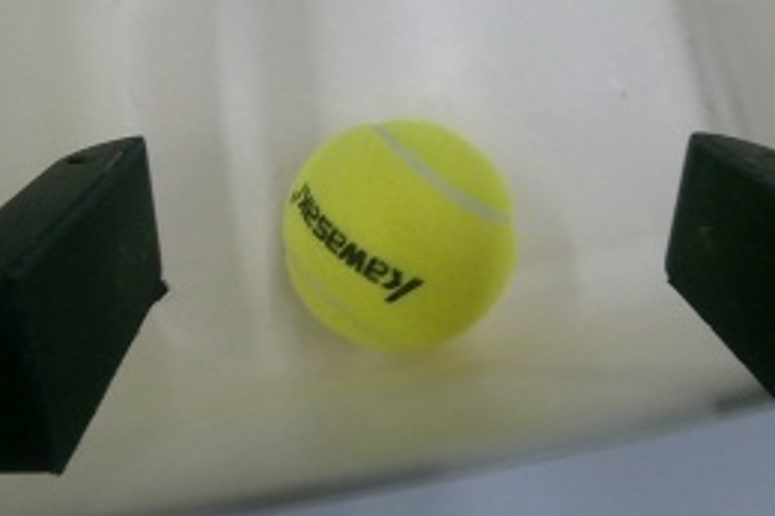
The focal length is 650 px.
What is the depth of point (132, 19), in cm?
23.8
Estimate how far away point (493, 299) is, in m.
0.19
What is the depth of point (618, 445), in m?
0.21
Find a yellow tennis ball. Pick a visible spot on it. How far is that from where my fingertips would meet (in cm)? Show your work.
Where the fingertips would meet: at (419, 222), depth: about 11.2 cm
Yellow tennis ball: at (397, 234), depth: about 18.1 cm
Forward = object depth - fingertip depth = 18.1 - 11.2 = 6.9 cm
Right of the fingertips: about -0.1 cm
Down from the fingertips: about 0.7 cm
Total distance = sqrt(forward^2 + right^2 + down^2) = sqrt(6.9^2 + (-0.1)^2 + 0.7^2) = 6.9 cm
